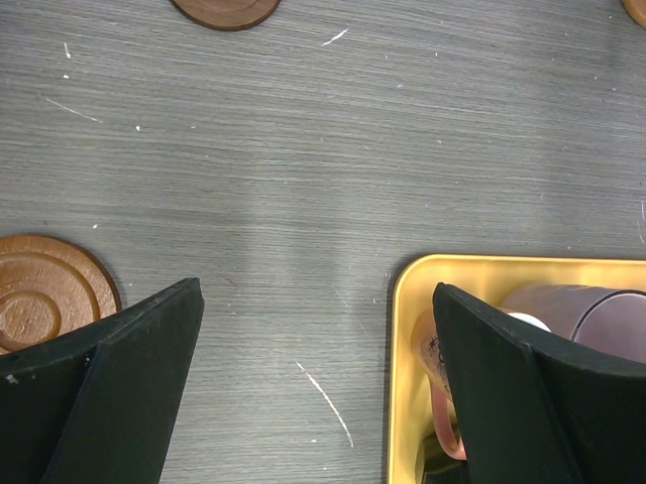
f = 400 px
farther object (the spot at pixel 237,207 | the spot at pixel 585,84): The spot at pixel 585,84
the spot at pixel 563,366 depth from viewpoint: 3 in
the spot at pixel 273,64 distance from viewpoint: 11 in
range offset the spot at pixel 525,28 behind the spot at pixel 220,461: 2 in
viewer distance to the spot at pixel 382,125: 12 in
